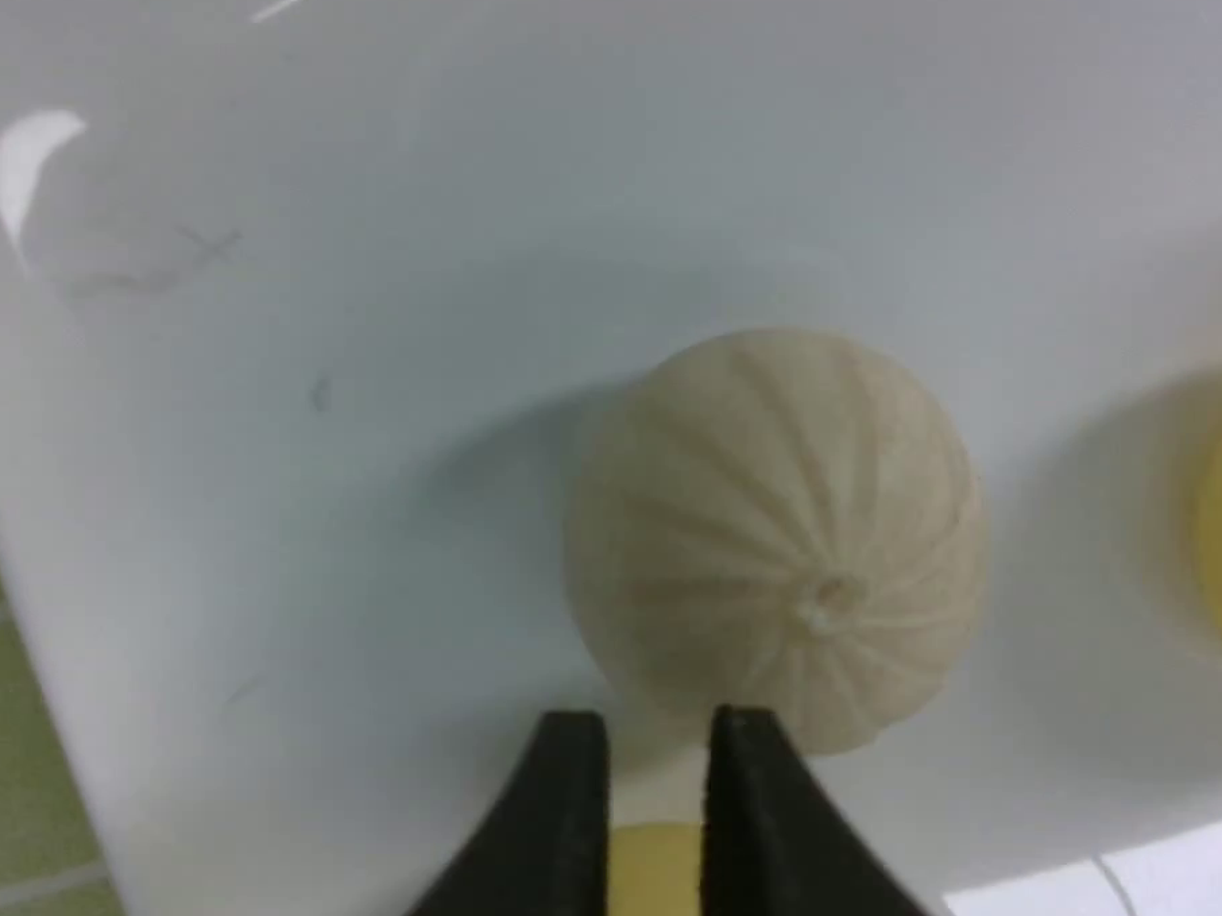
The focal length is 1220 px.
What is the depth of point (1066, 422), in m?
0.168
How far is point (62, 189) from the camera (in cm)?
14.5
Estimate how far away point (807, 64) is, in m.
0.159
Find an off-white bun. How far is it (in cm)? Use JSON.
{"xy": [777, 532], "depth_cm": 12.9}
